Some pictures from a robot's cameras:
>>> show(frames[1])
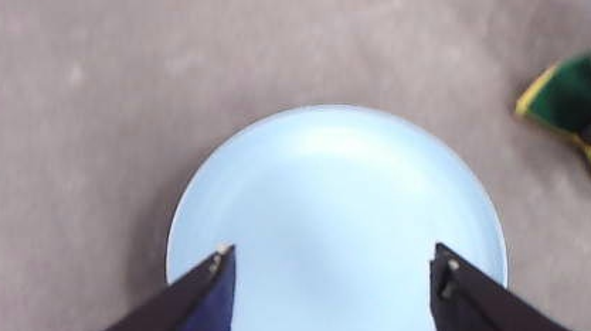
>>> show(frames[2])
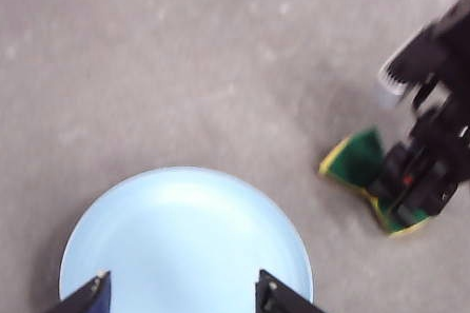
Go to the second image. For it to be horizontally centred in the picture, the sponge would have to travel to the left.
